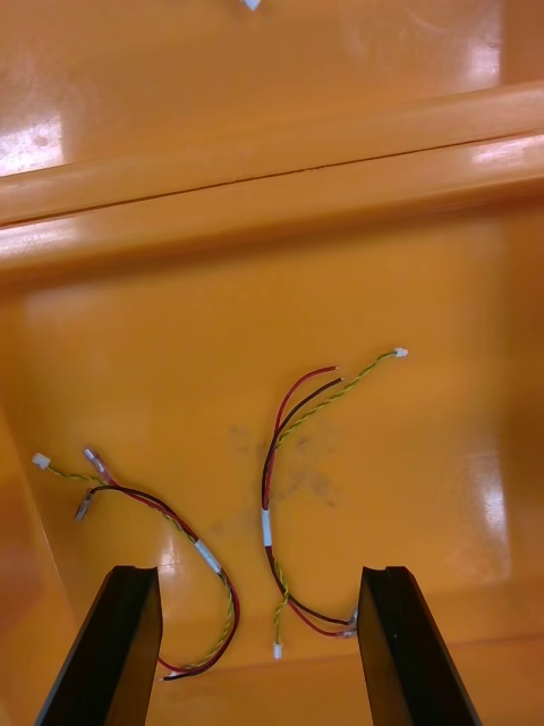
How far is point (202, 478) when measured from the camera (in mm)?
254

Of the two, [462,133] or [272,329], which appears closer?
[462,133]

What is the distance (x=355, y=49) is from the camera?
0.20m

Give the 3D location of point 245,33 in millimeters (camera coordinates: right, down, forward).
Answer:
(-8, -146, 197)

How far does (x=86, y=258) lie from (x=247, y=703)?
0.905 feet

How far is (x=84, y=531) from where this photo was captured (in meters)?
0.26

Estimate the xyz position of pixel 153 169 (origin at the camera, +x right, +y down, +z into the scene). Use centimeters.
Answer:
(-3.8, -6.7, 15.4)

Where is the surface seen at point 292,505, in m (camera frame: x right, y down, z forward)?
(0.018, 0.082, 0.258)

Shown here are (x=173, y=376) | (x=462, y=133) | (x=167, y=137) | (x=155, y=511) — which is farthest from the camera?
(x=155, y=511)

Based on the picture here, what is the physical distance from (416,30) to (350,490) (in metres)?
0.23

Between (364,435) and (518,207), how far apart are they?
0.14 m

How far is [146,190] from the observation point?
155 millimetres

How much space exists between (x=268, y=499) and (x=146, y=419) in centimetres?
8.2

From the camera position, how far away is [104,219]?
158mm

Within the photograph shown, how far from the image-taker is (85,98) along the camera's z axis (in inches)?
8.06

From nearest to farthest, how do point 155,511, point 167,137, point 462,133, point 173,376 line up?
point 462,133, point 167,137, point 173,376, point 155,511

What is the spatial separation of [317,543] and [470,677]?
0.12 meters

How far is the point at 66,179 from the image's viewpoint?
0.508ft

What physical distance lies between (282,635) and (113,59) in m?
0.33

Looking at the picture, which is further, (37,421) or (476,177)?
(37,421)

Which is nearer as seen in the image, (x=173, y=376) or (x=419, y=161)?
(x=419, y=161)

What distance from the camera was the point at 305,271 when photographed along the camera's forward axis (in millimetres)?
224

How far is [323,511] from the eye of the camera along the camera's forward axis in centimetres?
25.9
